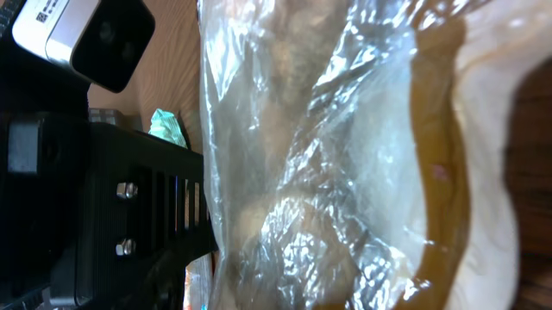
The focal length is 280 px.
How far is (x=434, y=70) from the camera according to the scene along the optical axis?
75 mm

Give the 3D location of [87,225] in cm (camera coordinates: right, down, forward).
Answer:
(-6.5, 2.5, 9.7)

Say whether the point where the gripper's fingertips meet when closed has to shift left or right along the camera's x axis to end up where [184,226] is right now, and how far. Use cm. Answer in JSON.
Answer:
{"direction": "left", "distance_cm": 3.9}

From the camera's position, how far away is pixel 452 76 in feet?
0.234

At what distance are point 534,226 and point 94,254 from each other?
124 millimetres

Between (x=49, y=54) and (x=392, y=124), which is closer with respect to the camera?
(x=392, y=124)

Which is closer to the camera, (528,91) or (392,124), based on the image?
(528,91)

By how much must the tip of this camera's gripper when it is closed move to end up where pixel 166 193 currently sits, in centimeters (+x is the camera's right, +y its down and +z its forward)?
(-4.4, -1.8, 2.1)

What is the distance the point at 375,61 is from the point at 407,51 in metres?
0.011

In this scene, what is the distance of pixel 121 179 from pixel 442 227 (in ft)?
0.349

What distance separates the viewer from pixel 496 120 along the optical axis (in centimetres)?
6.5

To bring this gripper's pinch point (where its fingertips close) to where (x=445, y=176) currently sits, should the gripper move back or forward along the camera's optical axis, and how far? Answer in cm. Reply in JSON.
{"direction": "back", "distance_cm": 2.0}

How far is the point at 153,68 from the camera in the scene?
1.208 feet

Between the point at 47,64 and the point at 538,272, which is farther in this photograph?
the point at 47,64

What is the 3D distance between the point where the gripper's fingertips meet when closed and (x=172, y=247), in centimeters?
4.9

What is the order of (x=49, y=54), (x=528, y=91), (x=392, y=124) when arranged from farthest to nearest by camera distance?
1. (x=49, y=54)
2. (x=392, y=124)
3. (x=528, y=91)

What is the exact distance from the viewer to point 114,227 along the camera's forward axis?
10.1cm

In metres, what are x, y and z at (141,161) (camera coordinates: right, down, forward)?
(-0.051, 0.003, 0.108)

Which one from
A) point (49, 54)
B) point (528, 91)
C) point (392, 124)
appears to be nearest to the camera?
point (528, 91)

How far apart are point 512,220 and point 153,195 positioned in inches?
4.49

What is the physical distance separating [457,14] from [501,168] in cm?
3.9

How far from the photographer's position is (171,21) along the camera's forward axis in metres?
0.265

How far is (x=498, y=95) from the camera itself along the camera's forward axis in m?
0.064

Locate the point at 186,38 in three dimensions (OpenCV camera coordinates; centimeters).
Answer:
(-7.2, -9.6, 23.2)

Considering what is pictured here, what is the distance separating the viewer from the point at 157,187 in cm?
11.3

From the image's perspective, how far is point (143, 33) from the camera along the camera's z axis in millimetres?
139
